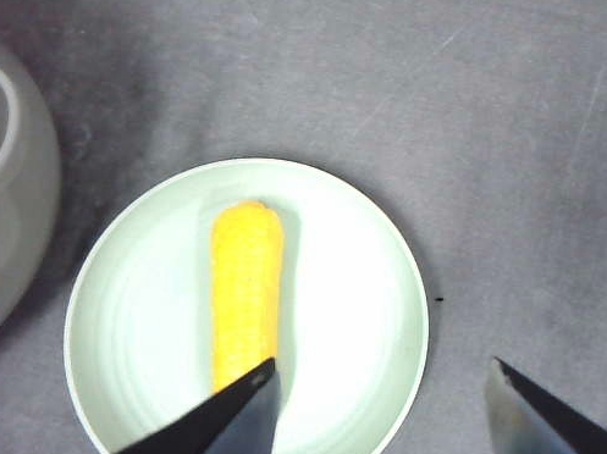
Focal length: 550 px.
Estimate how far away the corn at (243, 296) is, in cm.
30.1
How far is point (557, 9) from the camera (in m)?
0.397
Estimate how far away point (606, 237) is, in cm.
36.0
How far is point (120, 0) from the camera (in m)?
0.380
